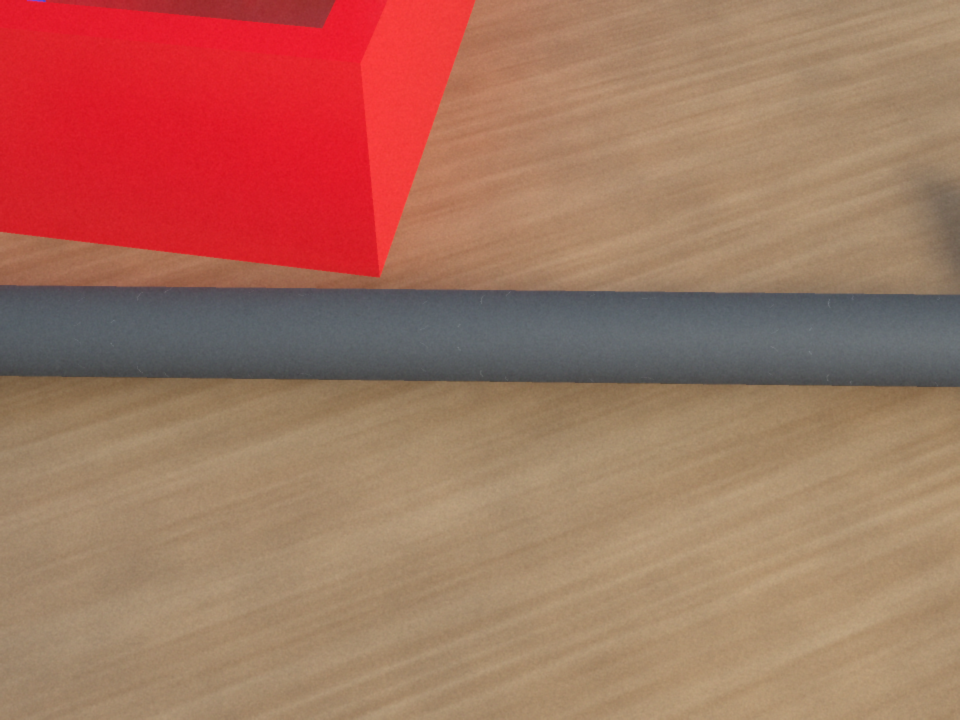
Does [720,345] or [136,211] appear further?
[136,211]

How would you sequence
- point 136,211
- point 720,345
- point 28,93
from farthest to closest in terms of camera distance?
point 136,211
point 28,93
point 720,345

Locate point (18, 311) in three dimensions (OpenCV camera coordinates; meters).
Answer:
(-0.122, -0.013, 0.342)

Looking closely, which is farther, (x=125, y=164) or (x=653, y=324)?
(x=125, y=164)

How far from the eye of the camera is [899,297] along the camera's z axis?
13.50 inches

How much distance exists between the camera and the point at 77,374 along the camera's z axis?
13.71 inches

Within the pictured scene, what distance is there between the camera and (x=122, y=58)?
34.4 centimetres

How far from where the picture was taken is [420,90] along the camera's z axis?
1.344ft

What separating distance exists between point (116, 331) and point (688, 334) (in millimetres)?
149

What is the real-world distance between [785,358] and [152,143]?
0.602 feet

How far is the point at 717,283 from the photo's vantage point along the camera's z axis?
0.382 metres

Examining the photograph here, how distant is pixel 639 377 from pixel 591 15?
0.192m

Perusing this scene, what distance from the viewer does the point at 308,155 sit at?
35.6 cm

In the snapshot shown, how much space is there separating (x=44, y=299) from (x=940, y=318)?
23.5 cm

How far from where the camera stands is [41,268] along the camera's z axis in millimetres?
390

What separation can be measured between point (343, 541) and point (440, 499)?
27mm

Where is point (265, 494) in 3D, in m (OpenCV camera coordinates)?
(-0.055, 0.034, 0.331)

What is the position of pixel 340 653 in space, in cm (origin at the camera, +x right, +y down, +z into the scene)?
(-3.2, 6.8, 29.9)

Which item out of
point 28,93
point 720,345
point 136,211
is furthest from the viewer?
point 136,211

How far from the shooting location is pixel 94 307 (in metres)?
0.342

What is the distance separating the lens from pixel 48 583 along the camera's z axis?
12.31 inches

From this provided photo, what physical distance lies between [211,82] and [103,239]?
0.077 meters

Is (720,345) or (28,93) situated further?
(28,93)
